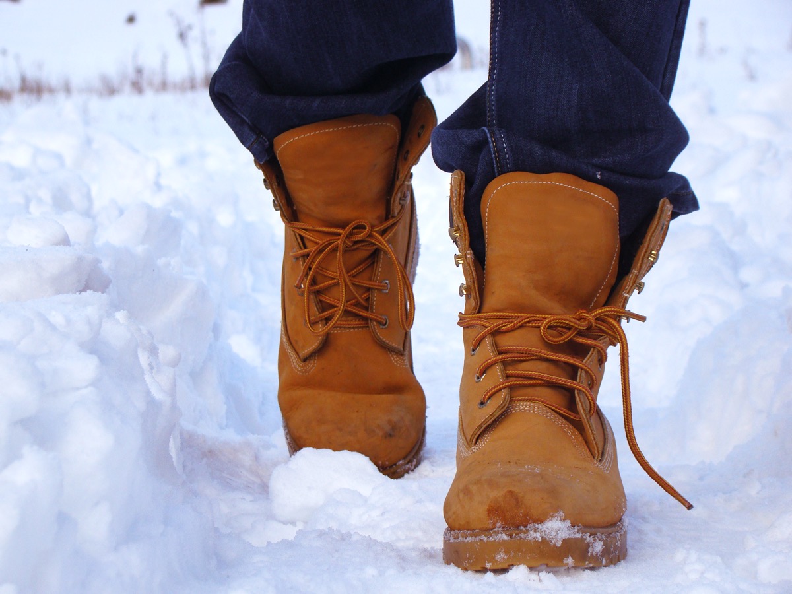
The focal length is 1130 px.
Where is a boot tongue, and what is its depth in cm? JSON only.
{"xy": [548, 261], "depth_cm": 73.2}
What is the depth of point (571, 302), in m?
0.74
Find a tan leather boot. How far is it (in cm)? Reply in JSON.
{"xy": [541, 375], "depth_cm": 71.4}
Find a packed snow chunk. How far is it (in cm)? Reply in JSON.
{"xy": [318, 480], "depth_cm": 77.1}
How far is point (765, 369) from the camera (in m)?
0.92
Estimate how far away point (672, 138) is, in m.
0.75
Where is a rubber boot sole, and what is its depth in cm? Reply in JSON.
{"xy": [534, 547], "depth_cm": 63.0}
